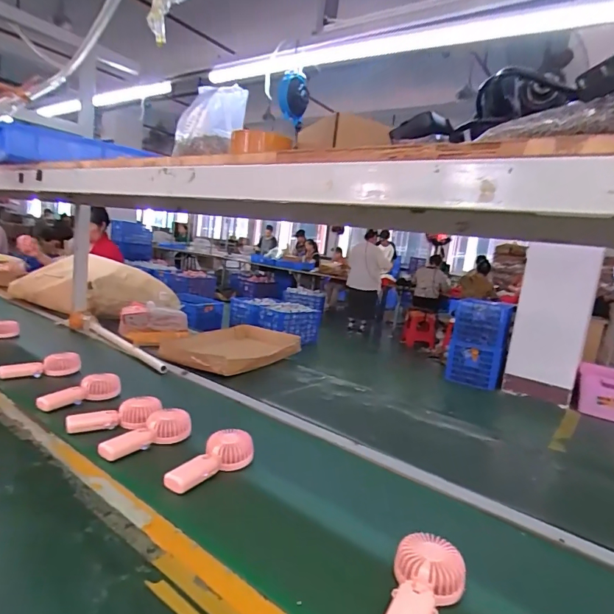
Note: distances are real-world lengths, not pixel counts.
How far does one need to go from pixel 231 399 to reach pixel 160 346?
0.43 meters

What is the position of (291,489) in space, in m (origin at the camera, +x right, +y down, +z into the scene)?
(-0.027, 0.327, 0.760)

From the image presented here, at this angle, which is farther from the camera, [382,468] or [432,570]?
[382,468]

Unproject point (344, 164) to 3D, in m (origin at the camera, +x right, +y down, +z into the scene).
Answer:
(0.037, -0.143, 0.424)

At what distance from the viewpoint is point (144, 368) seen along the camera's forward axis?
1284mm

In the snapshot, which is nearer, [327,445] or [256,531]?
[256,531]

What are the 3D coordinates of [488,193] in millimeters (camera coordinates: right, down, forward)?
(146, -91, 342)

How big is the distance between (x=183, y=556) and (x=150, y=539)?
0.192 feet

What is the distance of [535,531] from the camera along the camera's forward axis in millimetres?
683

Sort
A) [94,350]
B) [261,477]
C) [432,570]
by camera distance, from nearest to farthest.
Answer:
1. [432,570]
2. [261,477]
3. [94,350]

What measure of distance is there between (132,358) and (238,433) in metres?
0.68

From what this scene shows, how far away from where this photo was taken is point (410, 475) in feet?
2.71

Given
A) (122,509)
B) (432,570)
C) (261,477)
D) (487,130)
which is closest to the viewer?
(487,130)

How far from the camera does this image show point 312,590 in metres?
0.54

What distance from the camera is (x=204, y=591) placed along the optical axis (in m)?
0.51

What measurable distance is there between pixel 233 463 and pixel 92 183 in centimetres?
53.8

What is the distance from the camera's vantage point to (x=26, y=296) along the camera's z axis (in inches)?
70.94

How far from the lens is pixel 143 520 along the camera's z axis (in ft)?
2.00

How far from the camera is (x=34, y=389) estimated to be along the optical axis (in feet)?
3.58

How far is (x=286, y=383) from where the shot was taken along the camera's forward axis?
1348mm

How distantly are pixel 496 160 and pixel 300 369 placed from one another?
115.9 cm

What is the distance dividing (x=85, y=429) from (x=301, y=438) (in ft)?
1.46

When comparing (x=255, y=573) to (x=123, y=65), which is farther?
(x=123, y=65)
